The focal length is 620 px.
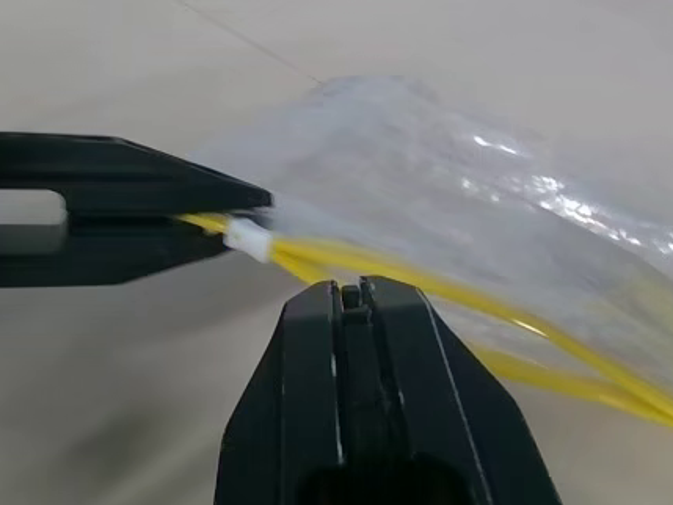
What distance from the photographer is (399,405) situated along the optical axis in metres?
0.07

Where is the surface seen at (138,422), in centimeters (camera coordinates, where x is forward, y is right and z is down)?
(17.0, -5.6, 4.8)

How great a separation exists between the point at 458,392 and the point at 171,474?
120 mm

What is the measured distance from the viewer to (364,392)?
6.9cm

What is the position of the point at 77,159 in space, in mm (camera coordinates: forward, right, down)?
(135, -59, -21)

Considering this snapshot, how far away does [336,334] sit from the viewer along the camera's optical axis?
76 mm

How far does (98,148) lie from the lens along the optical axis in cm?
13.2

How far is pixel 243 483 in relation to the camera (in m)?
0.06

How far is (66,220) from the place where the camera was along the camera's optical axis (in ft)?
0.47

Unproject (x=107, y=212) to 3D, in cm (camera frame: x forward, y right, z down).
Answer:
(13.6, -5.2, -0.9)

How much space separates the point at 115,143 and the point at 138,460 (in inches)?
3.44

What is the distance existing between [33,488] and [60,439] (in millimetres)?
14

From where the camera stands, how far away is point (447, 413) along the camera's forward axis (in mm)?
65

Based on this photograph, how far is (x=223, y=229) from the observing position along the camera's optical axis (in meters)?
0.14

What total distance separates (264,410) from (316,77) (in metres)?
0.26

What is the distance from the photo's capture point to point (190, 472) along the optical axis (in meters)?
0.16
